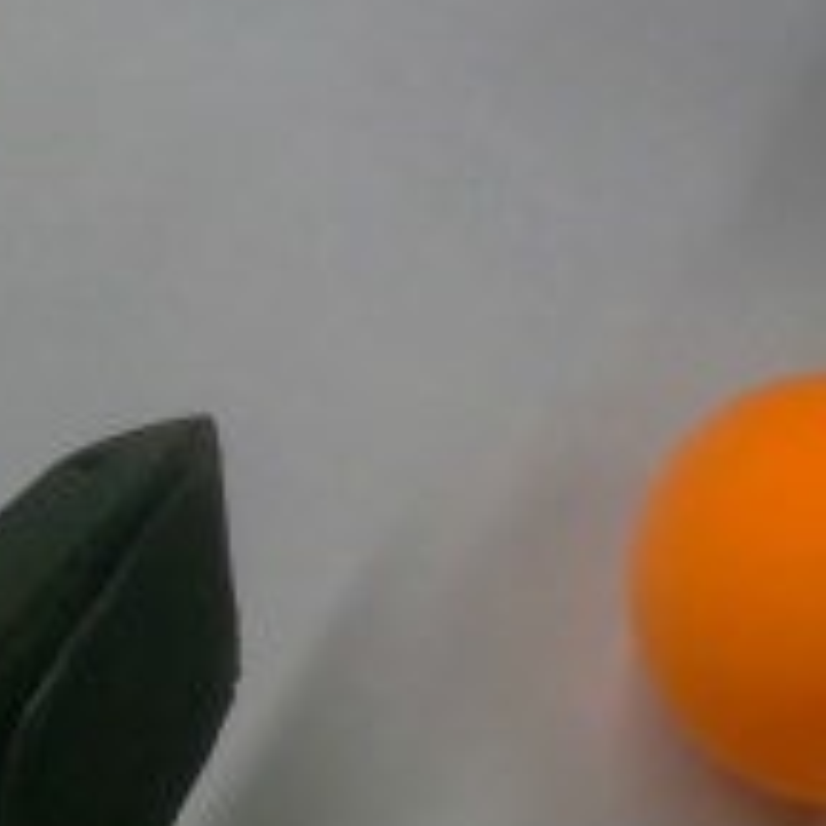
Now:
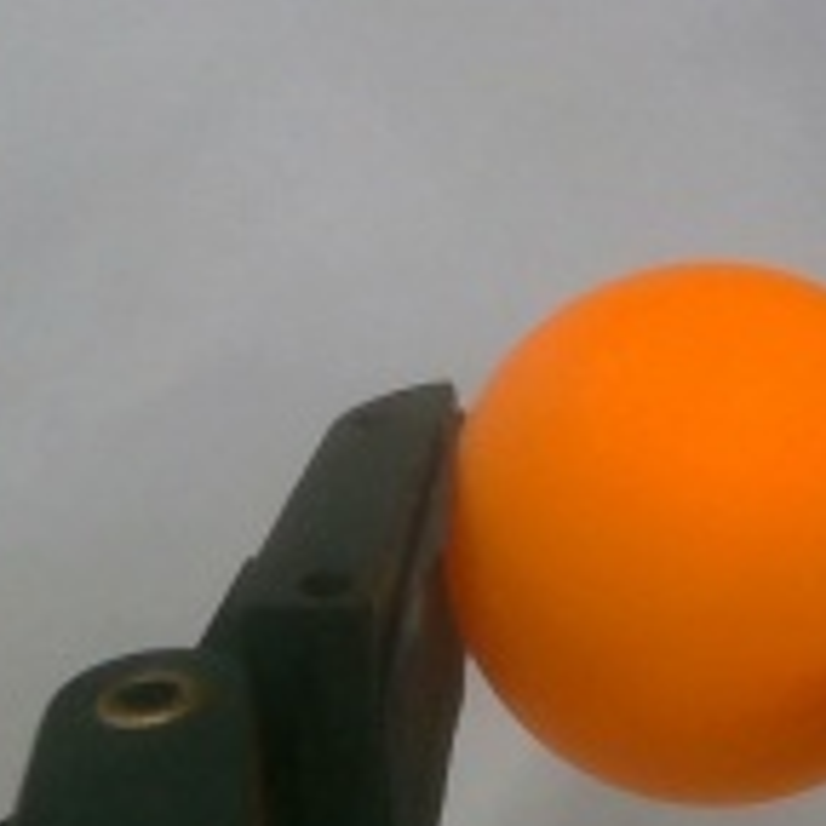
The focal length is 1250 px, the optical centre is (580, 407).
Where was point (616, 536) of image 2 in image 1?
moved
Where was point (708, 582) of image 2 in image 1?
moved
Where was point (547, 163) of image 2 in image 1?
out of view
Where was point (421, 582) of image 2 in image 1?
on the gripper
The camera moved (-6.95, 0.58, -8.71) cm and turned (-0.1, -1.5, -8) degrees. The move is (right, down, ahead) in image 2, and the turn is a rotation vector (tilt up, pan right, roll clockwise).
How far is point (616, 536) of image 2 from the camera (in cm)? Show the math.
Match in image 1: it moved, so can't triangulate
Depth ≈ 6.9 cm
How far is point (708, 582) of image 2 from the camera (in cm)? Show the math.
Match in image 1: it moved, so can't triangulate
Depth ≈ 6.8 cm
